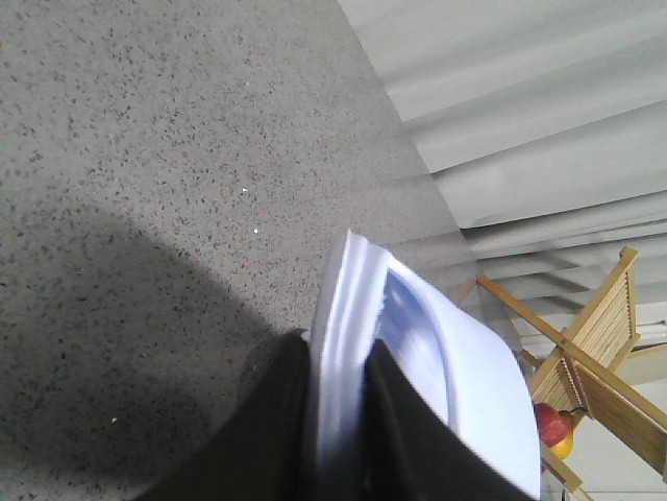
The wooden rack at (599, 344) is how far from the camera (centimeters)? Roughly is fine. approx. 106 centimeters
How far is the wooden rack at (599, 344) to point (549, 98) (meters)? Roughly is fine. approx. 0.61 meters
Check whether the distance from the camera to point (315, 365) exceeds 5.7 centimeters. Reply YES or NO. YES
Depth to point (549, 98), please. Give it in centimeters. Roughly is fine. approx. 69 centimeters
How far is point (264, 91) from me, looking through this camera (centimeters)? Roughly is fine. approx. 38 centimeters
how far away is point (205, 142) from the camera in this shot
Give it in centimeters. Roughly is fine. approx. 30 centimeters
